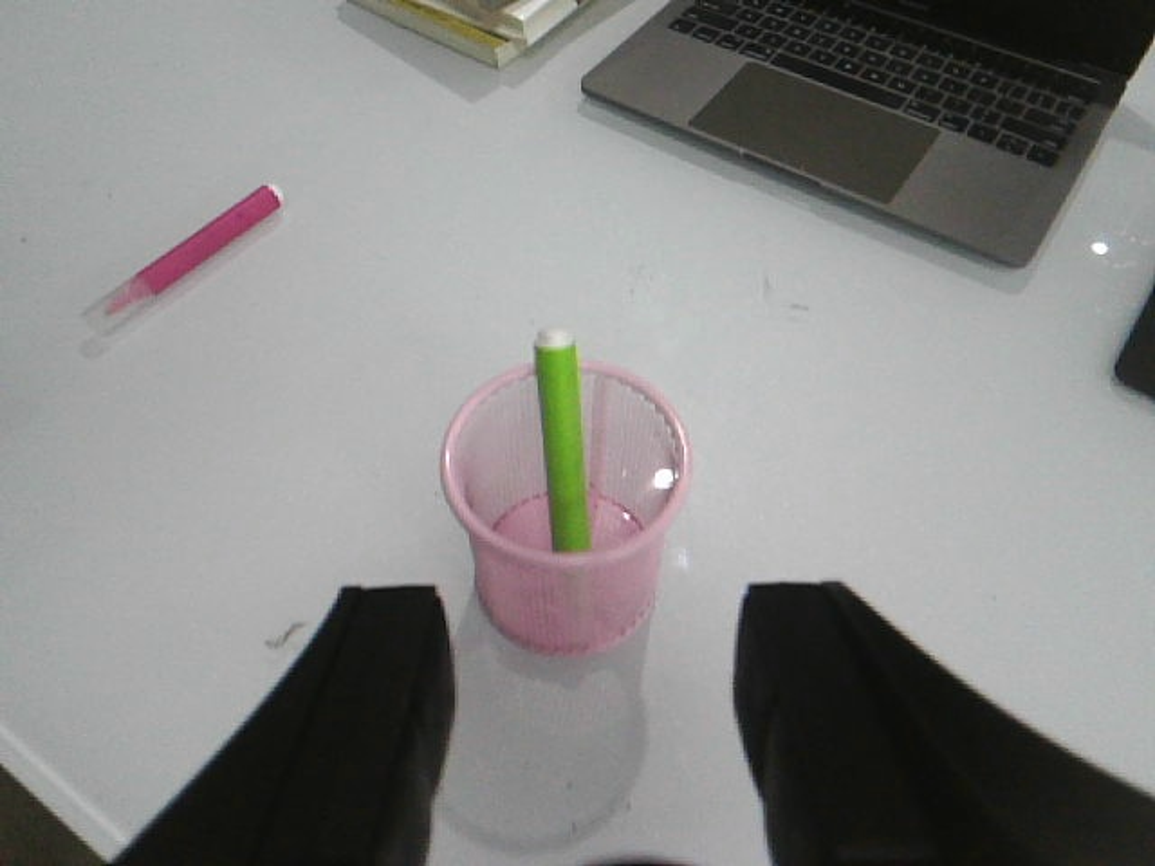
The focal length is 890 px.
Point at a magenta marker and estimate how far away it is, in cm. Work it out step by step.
Location: (138, 293)
Opposite edges: (93, 326), (278, 191)
Apparent size = √((278 - 93)² + (326 - 191)²) = 229 px
True size ≈ 12.7 cm
Distance = focal length × true size / apparent size = 890 × 12.7 / 229 = 49.4 cm
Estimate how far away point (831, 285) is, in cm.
50.0
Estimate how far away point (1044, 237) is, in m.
0.508
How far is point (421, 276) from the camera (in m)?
0.506
